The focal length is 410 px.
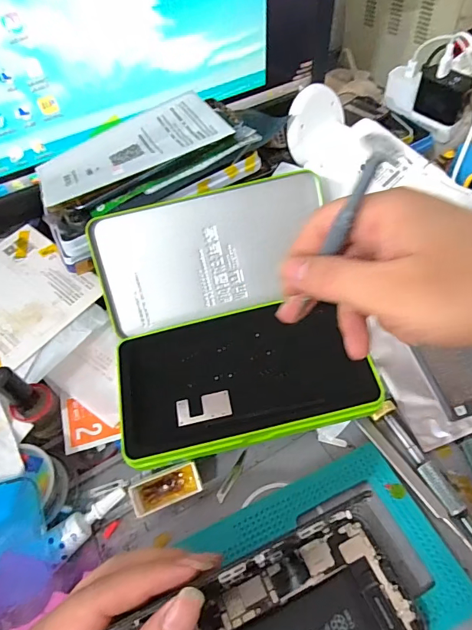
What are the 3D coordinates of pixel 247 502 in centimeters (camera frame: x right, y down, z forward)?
(0.8, 13.1, 29.1)

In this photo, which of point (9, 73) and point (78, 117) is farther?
point (78, 117)

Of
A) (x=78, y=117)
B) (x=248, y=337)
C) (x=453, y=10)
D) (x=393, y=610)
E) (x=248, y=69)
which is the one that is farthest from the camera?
(x=453, y=10)

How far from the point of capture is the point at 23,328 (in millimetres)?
345

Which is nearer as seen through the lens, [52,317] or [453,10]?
[52,317]

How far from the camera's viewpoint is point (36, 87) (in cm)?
33.9

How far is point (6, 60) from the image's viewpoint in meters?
0.32

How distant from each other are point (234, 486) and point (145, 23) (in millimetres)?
371

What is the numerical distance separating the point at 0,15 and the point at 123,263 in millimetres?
191

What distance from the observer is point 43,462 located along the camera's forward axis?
0.940 ft

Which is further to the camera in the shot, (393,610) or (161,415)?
(161,415)

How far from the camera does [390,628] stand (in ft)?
0.77

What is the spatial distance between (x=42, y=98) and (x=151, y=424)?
0.28 m

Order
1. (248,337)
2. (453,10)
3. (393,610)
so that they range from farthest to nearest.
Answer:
1. (453,10)
2. (248,337)
3. (393,610)

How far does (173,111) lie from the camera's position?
1.266 ft

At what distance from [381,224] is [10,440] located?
0.917 ft

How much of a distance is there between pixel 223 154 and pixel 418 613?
0.36 metres

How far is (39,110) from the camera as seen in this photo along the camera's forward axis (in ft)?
1.16

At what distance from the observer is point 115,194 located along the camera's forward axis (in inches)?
13.90

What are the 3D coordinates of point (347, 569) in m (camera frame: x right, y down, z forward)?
(0.068, 0.156, 0.254)

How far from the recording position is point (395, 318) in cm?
18.1

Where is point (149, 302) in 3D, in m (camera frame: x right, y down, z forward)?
(-0.073, -0.010, 0.350)

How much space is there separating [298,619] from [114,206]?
322 mm
